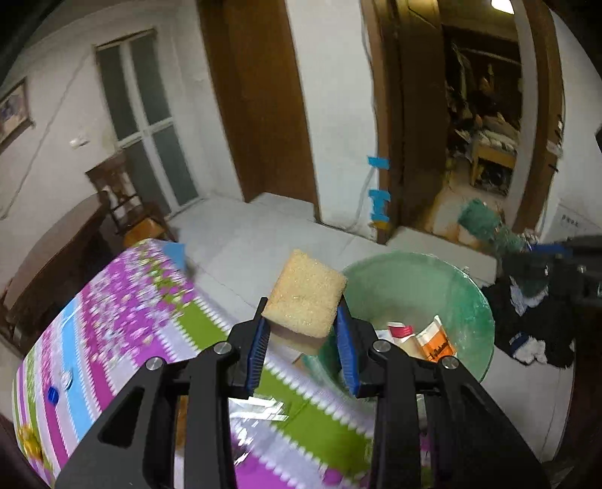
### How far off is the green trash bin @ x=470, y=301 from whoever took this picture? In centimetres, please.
approximately 25.7 centimeters

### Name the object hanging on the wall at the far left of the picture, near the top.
A framed picture

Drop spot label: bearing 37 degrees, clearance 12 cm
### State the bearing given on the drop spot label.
The bearing on the drop spot label is 37 degrees.

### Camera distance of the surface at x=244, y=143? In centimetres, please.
approximately 184.7 centimeters

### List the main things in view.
A gripper holding a sponge-like block, a green tub with wrappers in it, a table with a colorful striped cover, a wooden chair, and doorways are in view.

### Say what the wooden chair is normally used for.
Sitting on

